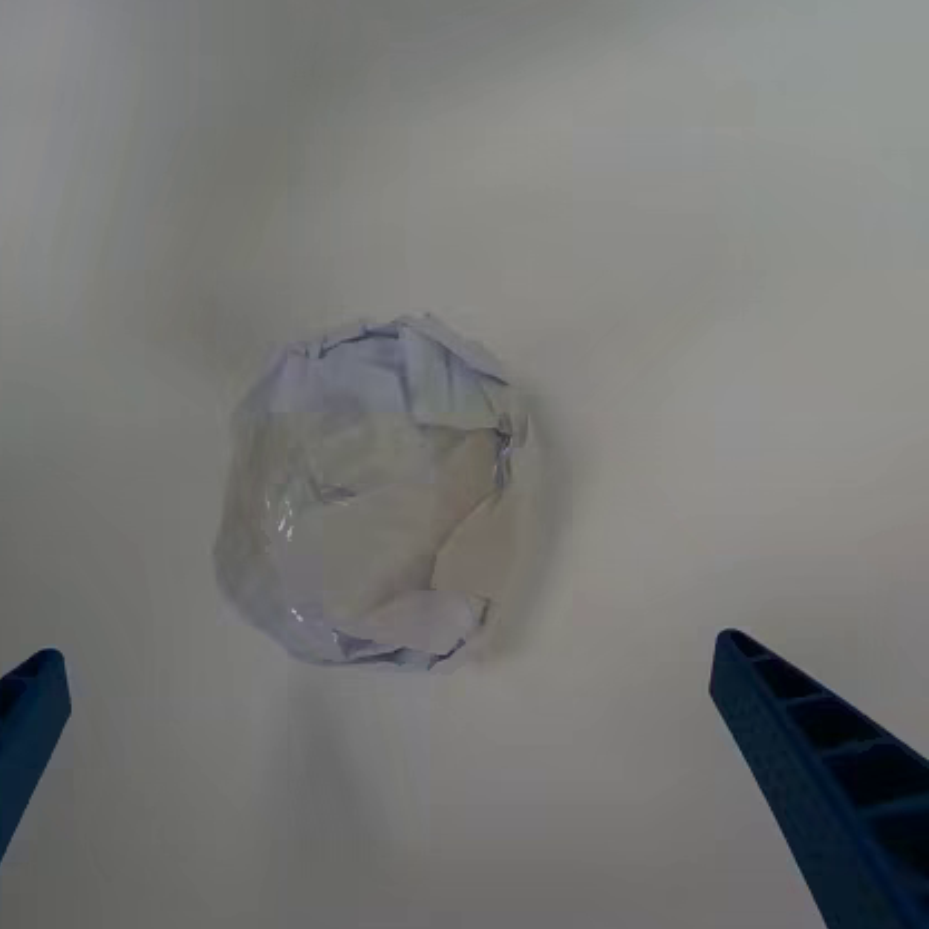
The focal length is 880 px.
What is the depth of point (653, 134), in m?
0.263
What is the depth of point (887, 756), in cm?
9.8
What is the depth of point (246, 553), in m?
0.181
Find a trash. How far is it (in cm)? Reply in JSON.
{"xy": [362, 493], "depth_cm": 17.0}
